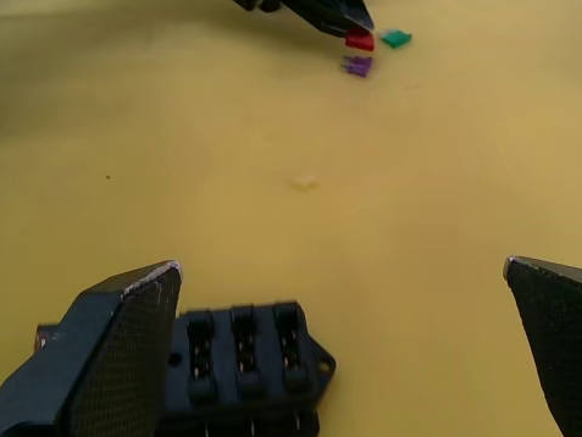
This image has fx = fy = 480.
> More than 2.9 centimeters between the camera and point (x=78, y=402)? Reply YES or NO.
YES
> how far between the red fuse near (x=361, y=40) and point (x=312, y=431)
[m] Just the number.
0.253
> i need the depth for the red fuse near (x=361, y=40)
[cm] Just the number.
32.7
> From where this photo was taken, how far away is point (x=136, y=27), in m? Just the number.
0.333
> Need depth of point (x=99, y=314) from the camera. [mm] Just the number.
70
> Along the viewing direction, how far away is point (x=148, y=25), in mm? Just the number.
336
